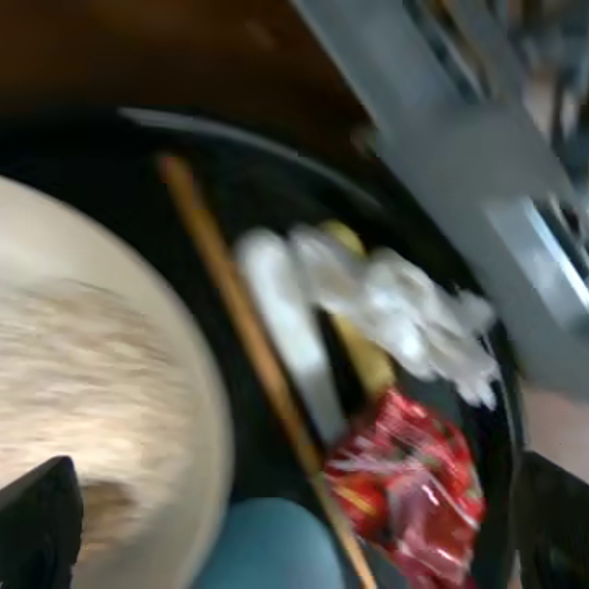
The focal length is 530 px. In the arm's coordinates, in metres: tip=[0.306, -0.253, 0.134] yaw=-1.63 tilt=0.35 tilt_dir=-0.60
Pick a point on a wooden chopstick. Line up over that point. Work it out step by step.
Wooden chopstick: at (260, 349)
Going straight down, the gripper lands at: (241, 326)
Gap right in the image: about 0.009 m
Gap up in the image: about -0.011 m
Image right, in the arm's axes = (cos(yaw), sin(yaw)) = (cos(-1.63), sin(-1.63)) = (-0.059, -0.998)
Image up, in the arm's axes = (-sin(yaw), cos(yaw)) = (0.998, -0.059)
Move = gap right * image right + gap up * image up = 0.009 * (-0.059, -0.998) + (-0.011) * (0.998, -0.059) = (-0.012, -0.008) m
Target = tip + move = (0.306, -0.253) + (-0.012, -0.008) = (0.294, -0.261) m
Length of the move = sqrt((-0.012)^2 + (-0.008)^2) = 0.014 m
Lined up already (within 0.02 m)? 0.014 < 0.02, so yes
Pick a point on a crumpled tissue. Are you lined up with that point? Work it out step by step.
Crumpled tissue: at (404, 311)
Going straight down, the gripper lands at: (241, 326)
Gap right in the image: about 0.065 m
Gap up in the image: about 0.008 m
Image right, in the arm's axes = (cos(yaw), sin(yaw)) = (cos(-1.63), sin(-1.63)) = (-0.059, -0.998)
Image up, in the arm's axes = (-sin(yaw), cos(yaw)) = (0.998, -0.059)
Move = gap right * image right + gap up * image up = 0.065 * (-0.059, -0.998) + 0.008 * (0.998, -0.059) = (0.004, -0.065) m
Target = tip + move = (0.306, -0.253) + (0.004, -0.065) = (0.310, -0.318) m
Length of the move = sqrt(0.004^2 + (-0.065)^2) = 0.065 m
Lined up (within 0.02 m)? 0.065 >= 0.02, so no
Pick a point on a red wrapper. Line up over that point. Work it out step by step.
Red wrapper: at (404, 481)
Going straight down, the gripper lands at: (241, 326)
Gap right in the image: about 0.070 m
Gap up in the image: about -0.070 m
Image right, in the arm's axes = (cos(yaw), sin(yaw)) = (cos(-1.63), sin(-1.63)) = (-0.059, -0.998)
Image up, in the arm's axes = (-sin(yaw), cos(yaw)) = (0.998, -0.059)
Move = gap right * image right + gap up * image up = 0.070 * (-0.059, -0.998) + (-0.070) * (0.998, -0.059) = (-0.074, -0.066) m
Target = tip + move = (0.306, -0.253) + (-0.074, -0.066) = (0.232, -0.319) m
Length of the move = sqrt((-0.074)^2 + (-0.066)^2) = 0.099 m
Lined up already (within 0.02 m)? 0.099 >= 0.02, so no
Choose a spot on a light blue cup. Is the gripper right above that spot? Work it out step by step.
Light blue cup: at (283, 548)
Going straight down, the gripper lands at: (241, 326)
Gap right in the image: about 0.018 m
Gap up in the image: about -0.105 m
Image right, in the arm's axes = (cos(yaw), sin(yaw)) = (cos(-1.63), sin(-1.63)) = (-0.059, -0.998)
Image up, in the arm's axes = (-sin(yaw), cos(yaw)) = (0.998, -0.059)
Move = gap right * image right + gap up * image up = 0.018 * (-0.059, -0.998) + (-0.105) * (0.998, -0.059) = (-0.106, -0.012) m
Target = tip + move = (0.306, -0.253) + (-0.106, -0.012) = (0.200, -0.265) m
Length of the move = sqrt((-0.106)^2 + (-0.012)^2) = 0.107 m
Lined up (within 0.02 m)? 0.107 >= 0.02, so no
